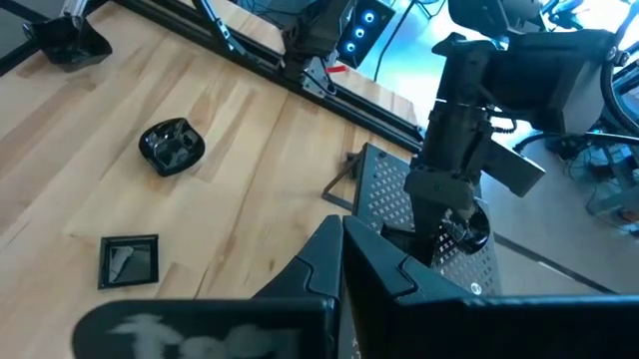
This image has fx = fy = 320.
Given the surface at x=286, y=40 and the surface at x=177, y=132, the farther one from the lens is the surface at x=286, y=40.
In camera coordinates, the surface at x=137, y=263 has a depth of 39.5 cm.
From where the picture was taken, the surface at x=162, y=183 is about 46.8 cm away.
The actual distance between the surface at x=177, y=132 and the surface at x=386, y=99 is close to 52.0 cm.
Relative to the camera, the surface at x=386, y=99 sits at a depth of 81.6 cm.
The distance between the lens and the surface at x=202, y=143 is 50.7 cm.
